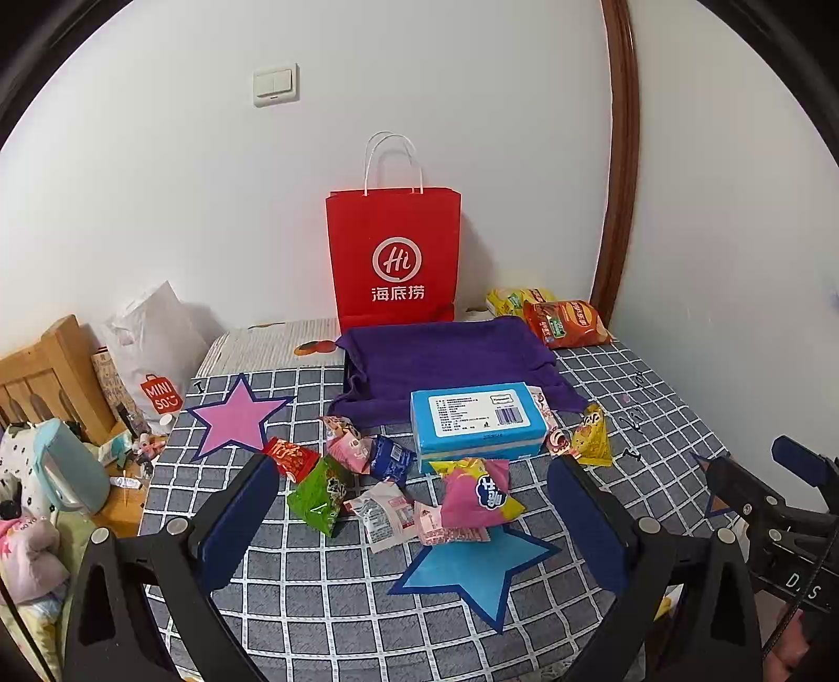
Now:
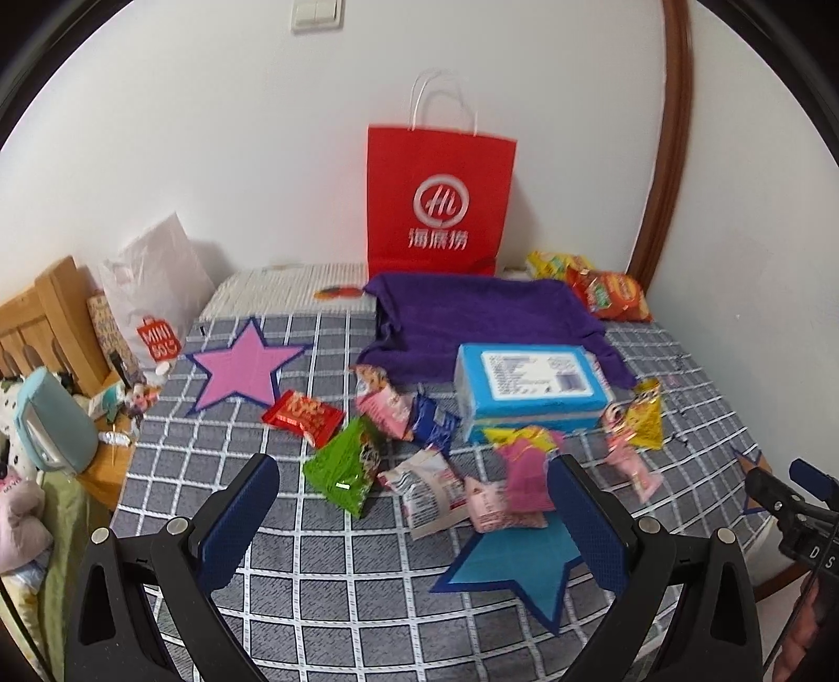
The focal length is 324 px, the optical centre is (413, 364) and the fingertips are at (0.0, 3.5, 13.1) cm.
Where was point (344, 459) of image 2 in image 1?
[315, 491]
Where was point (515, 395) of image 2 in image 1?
[457, 432]
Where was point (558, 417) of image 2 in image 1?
[499, 447]
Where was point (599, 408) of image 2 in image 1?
[538, 436]
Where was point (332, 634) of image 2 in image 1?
[311, 628]
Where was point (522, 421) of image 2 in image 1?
[465, 453]
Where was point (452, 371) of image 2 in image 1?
[409, 414]
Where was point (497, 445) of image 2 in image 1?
[442, 475]
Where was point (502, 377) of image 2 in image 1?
[445, 417]
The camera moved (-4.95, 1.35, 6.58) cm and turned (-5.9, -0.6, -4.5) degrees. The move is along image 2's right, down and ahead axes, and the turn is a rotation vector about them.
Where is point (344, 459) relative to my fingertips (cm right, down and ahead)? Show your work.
Same point in image 1: (315, 491)
Lens distortion: too large to triangulate
Estimated depth ≈ 24.3 cm
Right of the camera ≈ -5.4 cm
Down from the camera ≈ 7.5 cm
From the fingertips = (right, down, depth) − fingertips = (-5.4, 7.5, 24.3) − (0.0, 3.5, 13.1) = (-5.4, 4.0, 11.2) cm
Is that point where the fingertips would close? no
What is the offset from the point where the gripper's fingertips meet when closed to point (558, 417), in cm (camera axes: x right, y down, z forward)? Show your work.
Same point in image 1: (499, 447)
Lens distortion: too large to triangulate
Estimated depth ≈ 30.2 cm
Right of the camera ≈ 14.7 cm
Down from the camera ≈ 5.4 cm
From the fingertips = (right, down, depth) − fingertips = (14.7, 5.4, 30.2) − (0.0, 3.5, 13.1) = (14.7, 1.9, 17.1) cm
Is that point where the fingertips would close? no
